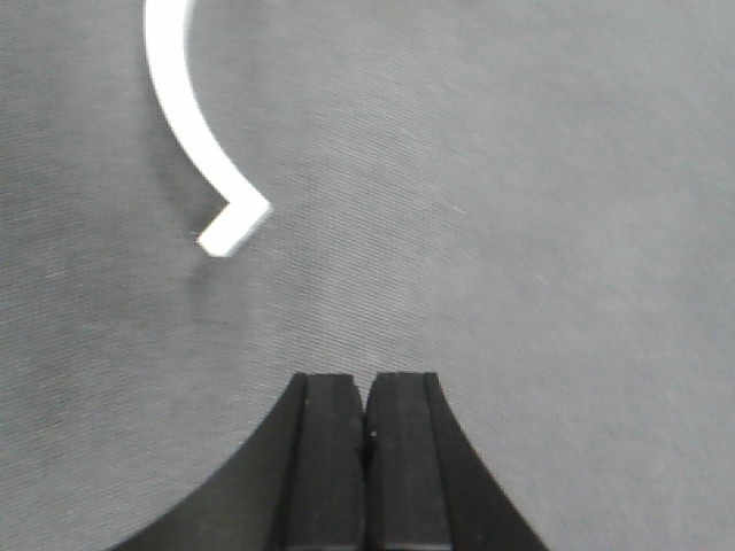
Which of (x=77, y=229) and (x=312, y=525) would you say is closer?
(x=312, y=525)

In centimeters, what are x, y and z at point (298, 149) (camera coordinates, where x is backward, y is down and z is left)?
(-22.5, -4.0, 2.2)

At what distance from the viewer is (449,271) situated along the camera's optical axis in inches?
9.33

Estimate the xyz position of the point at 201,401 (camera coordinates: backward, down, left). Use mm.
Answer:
(-209, 55, 55)

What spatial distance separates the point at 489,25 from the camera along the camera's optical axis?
250 mm

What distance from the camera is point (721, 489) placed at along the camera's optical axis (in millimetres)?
258

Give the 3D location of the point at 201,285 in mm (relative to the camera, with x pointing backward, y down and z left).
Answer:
(-212, 13, 56)

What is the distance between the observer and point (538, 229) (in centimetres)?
24.9

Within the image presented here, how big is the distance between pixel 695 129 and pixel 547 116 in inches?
3.15

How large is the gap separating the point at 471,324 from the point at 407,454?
0.157 meters

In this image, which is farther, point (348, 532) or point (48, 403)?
point (48, 403)

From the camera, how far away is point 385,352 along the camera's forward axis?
0.744 feet

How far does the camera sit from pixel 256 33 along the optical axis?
225mm

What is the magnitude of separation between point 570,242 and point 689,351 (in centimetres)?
7.7

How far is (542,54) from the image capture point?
0.840 ft

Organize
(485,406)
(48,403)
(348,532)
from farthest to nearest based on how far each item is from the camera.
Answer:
(485,406), (48,403), (348,532)

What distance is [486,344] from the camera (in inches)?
9.37

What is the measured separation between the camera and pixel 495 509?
2.96 inches

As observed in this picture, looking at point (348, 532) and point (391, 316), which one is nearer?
point (348, 532)

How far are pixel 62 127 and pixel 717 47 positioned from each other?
0.982ft

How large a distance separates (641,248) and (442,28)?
5.25 inches

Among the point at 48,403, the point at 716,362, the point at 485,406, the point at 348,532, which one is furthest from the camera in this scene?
the point at 716,362

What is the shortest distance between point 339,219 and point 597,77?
140mm
